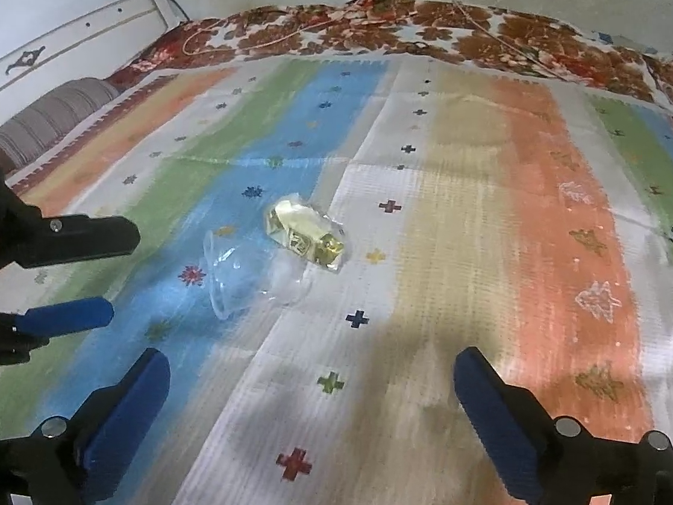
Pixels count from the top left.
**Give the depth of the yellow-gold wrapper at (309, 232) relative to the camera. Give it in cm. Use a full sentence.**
In this image, the depth of the yellow-gold wrapper at (309, 232) is roughly 29.1 centimeters.

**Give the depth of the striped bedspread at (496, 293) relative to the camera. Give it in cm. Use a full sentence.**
In this image, the depth of the striped bedspread at (496, 293) is roughly 25.3 centimeters.

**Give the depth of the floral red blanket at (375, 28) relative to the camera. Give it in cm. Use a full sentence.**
In this image, the depth of the floral red blanket at (375, 28) is roughly 81.9 centimeters.

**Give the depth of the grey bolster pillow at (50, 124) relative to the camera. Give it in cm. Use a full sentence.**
In this image, the depth of the grey bolster pillow at (50, 124) is roughly 68.8 centimeters.

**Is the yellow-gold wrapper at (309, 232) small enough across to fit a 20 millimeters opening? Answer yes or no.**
no

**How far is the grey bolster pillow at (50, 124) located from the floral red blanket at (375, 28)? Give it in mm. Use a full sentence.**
The distance of the grey bolster pillow at (50, 124) from the floral red blanket at (375, 28) is about 845 millimeters.

